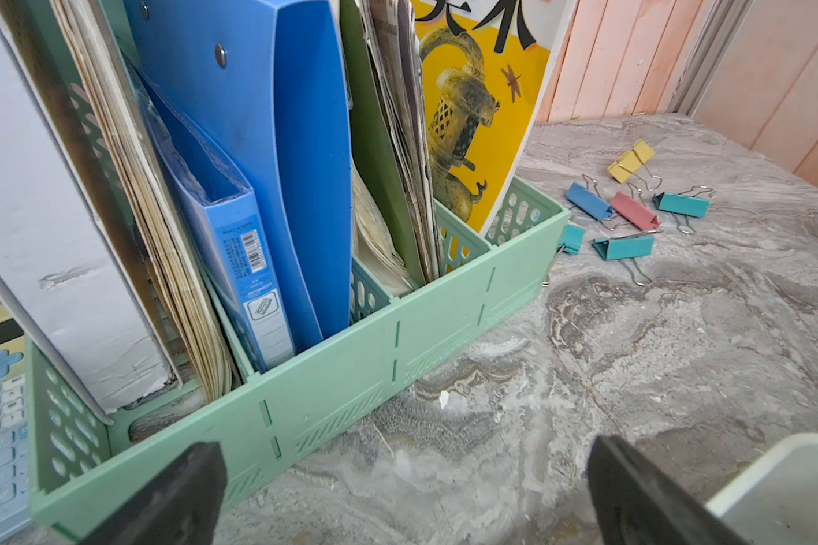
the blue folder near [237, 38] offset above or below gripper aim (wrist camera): Up 84 mm.
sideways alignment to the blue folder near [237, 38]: Left 58 mm.
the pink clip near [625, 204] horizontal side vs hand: Right.
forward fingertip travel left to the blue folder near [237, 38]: 85 mm.
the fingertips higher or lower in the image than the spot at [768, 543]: Higher.
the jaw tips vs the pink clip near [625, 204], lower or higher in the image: Lower.
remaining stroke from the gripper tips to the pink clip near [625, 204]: 345 mm.
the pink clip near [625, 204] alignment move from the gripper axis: Right 250 mm, then down 84 mm.
